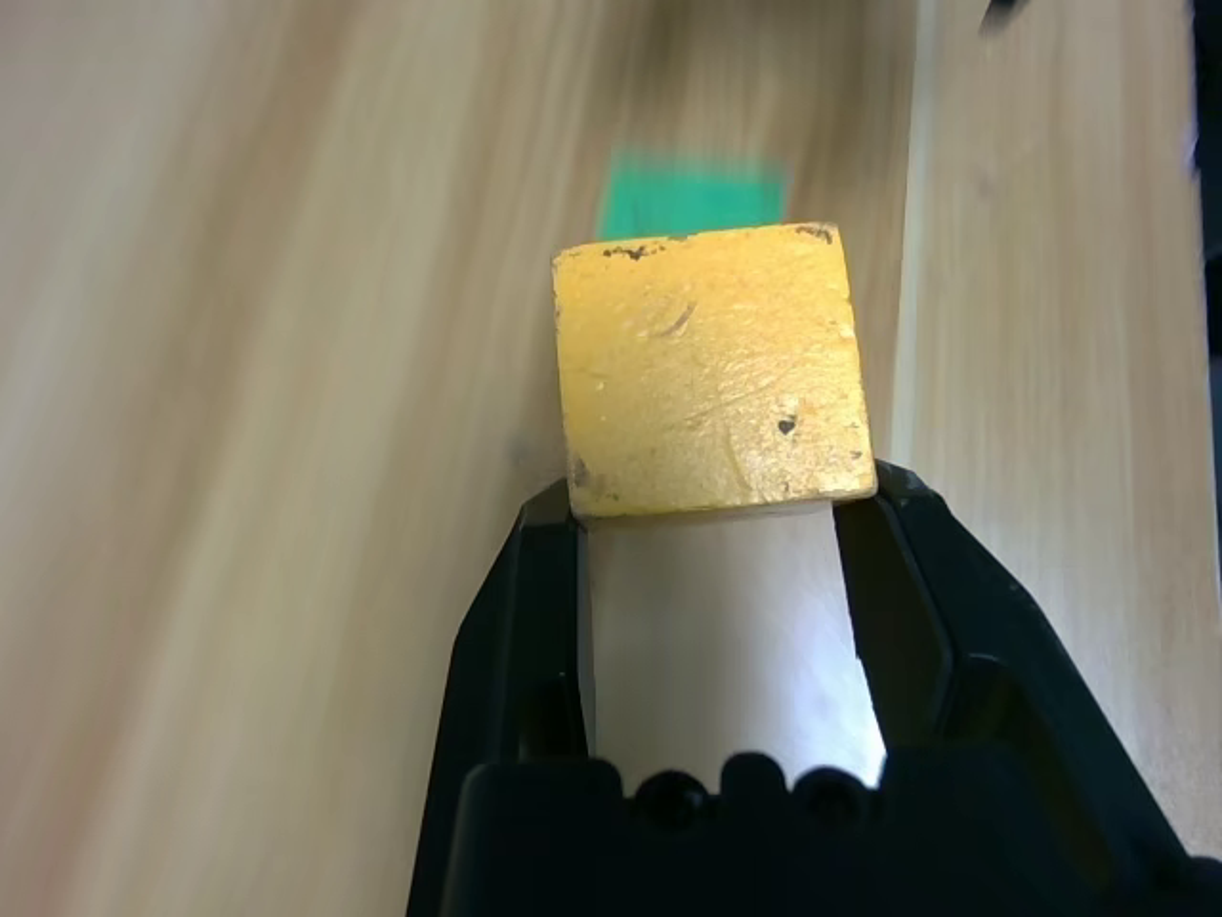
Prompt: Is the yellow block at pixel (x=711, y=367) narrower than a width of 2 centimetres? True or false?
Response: false

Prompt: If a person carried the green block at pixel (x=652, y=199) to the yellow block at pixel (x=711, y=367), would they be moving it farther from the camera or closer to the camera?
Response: closer

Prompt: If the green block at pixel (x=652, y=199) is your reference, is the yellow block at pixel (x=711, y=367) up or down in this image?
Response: down

